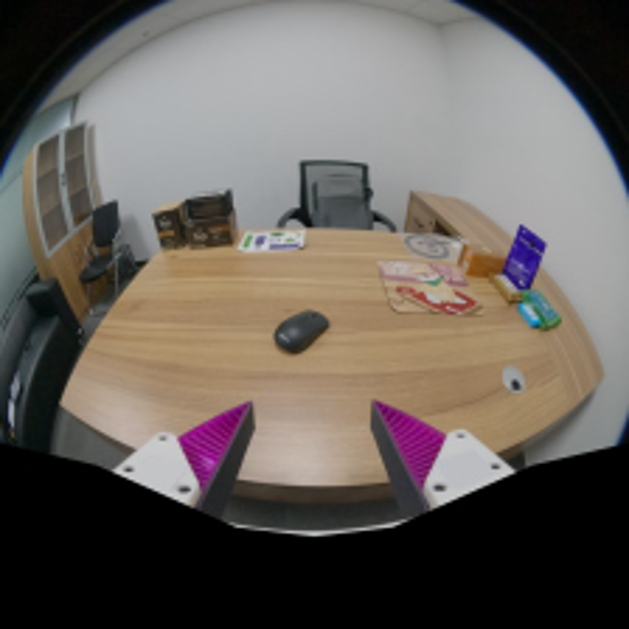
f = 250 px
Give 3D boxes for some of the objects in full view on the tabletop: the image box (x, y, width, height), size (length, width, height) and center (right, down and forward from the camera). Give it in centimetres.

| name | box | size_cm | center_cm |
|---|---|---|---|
| black computer mouse | [275, 309, 54, 45] | [9.9, 5.3, 3.0] | [-2.3, 3.0, 43.0] |

